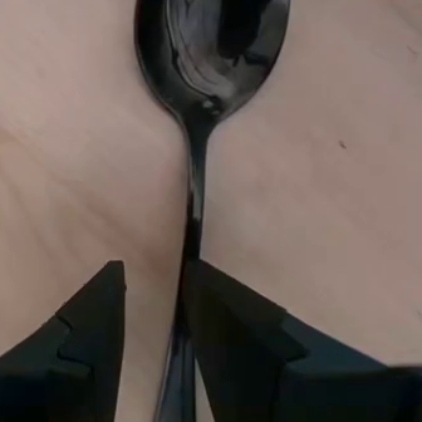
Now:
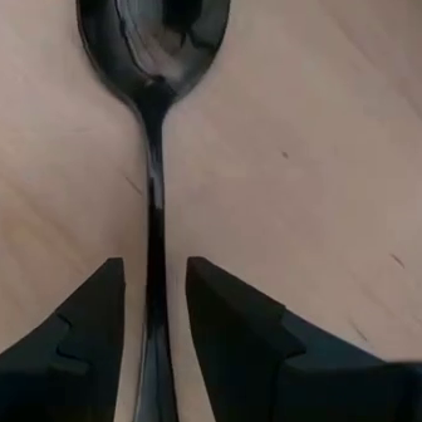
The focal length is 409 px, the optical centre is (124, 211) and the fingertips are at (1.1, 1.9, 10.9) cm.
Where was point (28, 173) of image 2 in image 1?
[86, 180]
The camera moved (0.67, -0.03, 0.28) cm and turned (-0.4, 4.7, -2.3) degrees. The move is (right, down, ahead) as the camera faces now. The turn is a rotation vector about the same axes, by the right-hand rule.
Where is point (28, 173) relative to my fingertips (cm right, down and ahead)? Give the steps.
In image 1: (86, 180)
Lens distortion: small
Without the rotation = (86, 180) rotated by (0.4, -4.7, 2.3) degrees = (53, 175)
Disparity in x = 53 − 28 = 25 px
Pixels from centre = 53 − 124 = -71 px
Depth = (focal length × move right − pixels from centre × move ahead) / disparity = (409 × 0.67 − (-71) × 0.28) / 25 = (274.03 − (-19.88)) / 25 = 293.91 / 25 = 11.8 cm
Right of the camera = (x − centre x) × depth / focal length = (28 − 124) × 11.8 / 409 = -2.8 cm
Down from the camera = (y − centre y) × depth / focal length = (173 − 211) × 11.8 / 409 = -1.1 cm
From the fingertips = (right, down, depth) − fingertips = (-2.8, -1.1, 11.8) − (1.1, 1.9, 10.9) = (-3.9, -3.0, 0.9) cm
Between the fingers? no
